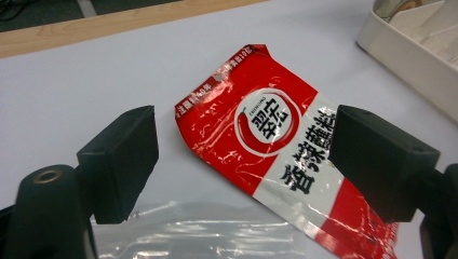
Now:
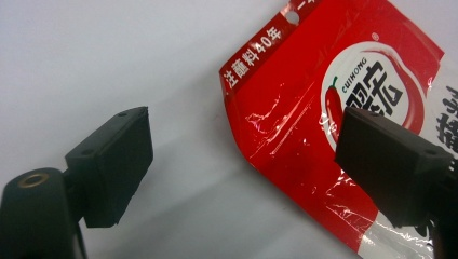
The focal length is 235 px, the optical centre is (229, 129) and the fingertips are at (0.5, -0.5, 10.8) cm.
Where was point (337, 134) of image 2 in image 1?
[244, 136]
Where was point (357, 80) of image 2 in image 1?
[259, 109]
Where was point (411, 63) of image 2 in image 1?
[295, 98]
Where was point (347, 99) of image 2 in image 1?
[252, 119]
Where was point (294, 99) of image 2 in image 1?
[219, 120]
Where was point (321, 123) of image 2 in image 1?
[235, 131]
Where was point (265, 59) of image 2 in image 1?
[201, 100]
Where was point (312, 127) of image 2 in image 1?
[231, 133]
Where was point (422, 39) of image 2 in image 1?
[303, 85]
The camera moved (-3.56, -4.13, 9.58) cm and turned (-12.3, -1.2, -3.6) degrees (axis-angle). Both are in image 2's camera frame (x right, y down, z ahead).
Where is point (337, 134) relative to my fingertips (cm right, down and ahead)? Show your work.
Same point in image 1: (244, 136)
Lens distortion: small
Without the rotation = (244, 136) rotated by (12.3, 1.2, 3.6) degrees = (250, 86)
Disparity in x = 250 − 337 = -87 px
Pixels from centre = 250 − 229 = 21 px
Depth = (focal length × move right − pixels from centre × move ahead) ÷ disparity = (235 × (-3.56) − 21 × 9.58) ÷ (-87) = (-836.6 − 201.18) ÷ (-87) = -1037.78 ÷ (-87) = 11.9 cm
Right of the camera = (x − centre x) × depth ÷ focal length = (337 − 229) × 11.9 ÷ 235 = 5.5 cm
Down from the camera = (y − centre y) × depth ÷ focal length = (134 − 129) × 11.9 ÷ 235 = 0.3 cm
From the fingertips = (right, down, depth) − fingertips = (5.5, 0.3, 11.9) − (0.5, -0.5, 10.8) = (5.0, 0.8, 1.1) cm
Between the fingers? no
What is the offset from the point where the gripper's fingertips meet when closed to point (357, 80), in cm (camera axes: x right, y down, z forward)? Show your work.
Same point in image 1: (259, 109)
Lens distortion: small
Without the rotation = (259, 109) rotated by (12.3, 1.2, 3.6) degrees = (268, 59)
Disparity in x = 268 − 357 = -89 px
Pixels from centre = 268 − 229 = 39 px
Depth = (focal length × move right − pixels from centre × move ahead) ÷ disparity = (235 × (-3.56) − 39 × 9.58) ÷ (-89) = (-836.6 − 373.62) ÷ (-89) = -1210.22 ÷ (-89) = 13.6 cm
Right of the camera = (x − centre x) × depth ÷ focal length = (357 − 229) × 13.6 ÷ 235 = 7.4 cm
Down from the camera = (y − centre y) × depth ÷ focal length = (80 − 129) × 13.6 ÷ 235 = -2.8 cm
From the fingertips = (right, down, depth) − fingertips = (7.4, -2.8, 13.6) − (0.5, -0.5, 10.8) = (6.9, -2.3, 2.8) cm
Between the fingers? no
